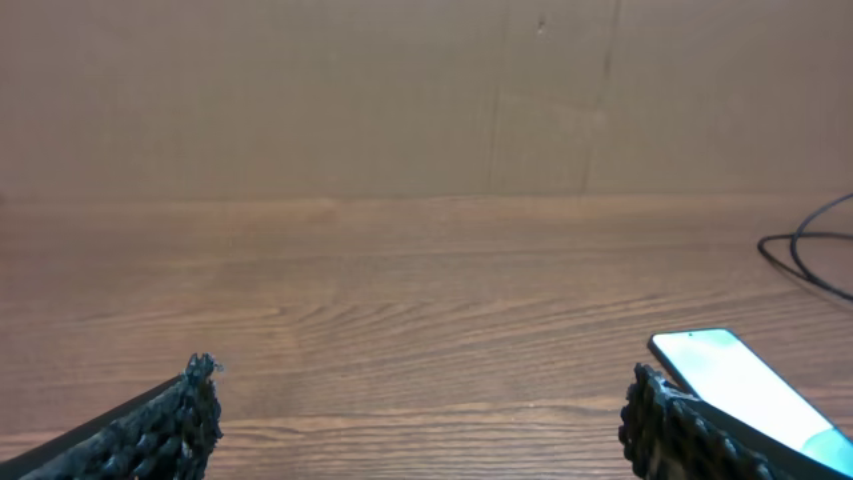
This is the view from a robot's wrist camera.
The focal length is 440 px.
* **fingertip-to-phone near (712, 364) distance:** 0.336 m
